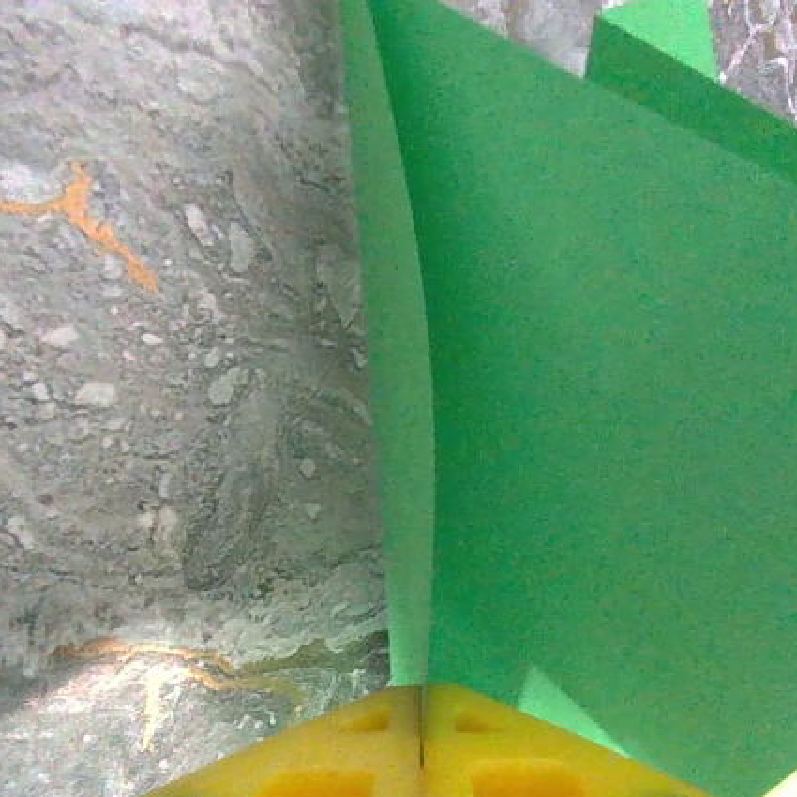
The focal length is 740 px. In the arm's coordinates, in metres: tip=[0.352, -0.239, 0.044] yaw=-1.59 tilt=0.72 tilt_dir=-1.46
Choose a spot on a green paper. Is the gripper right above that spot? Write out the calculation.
Green paper: at (707, 520)
Spot straight below the gripper: (296, 631)
Error right in the image ≈ 0.021 m
Error up in the image ≈ 0.030 m
Image right, in the arm's axes = (cos(yaw), sin(yaw)) = (cos(-1.59), sin(-1.59)) = (-0.019, -1.000)
Image up, in the arm's axes = (-sin(yaw), cos(yaw)) = (1.000, -0.019)
Move = error right * image right + error up * image up = 0.021 * (-0.019, -1.000) + 0.030 * (1.000, -0.019) = (0.030, -0.022) m
Goal = tip + move = (0.352, -0.239) + (0.030, -0.022) = (0.382, -0.261) m
Length of the move = sqrt(0.030^2 + (-0.022)^2) = 0.037 m
Lined up (within 0.02 m)? 0.037 >= 0.02, so no
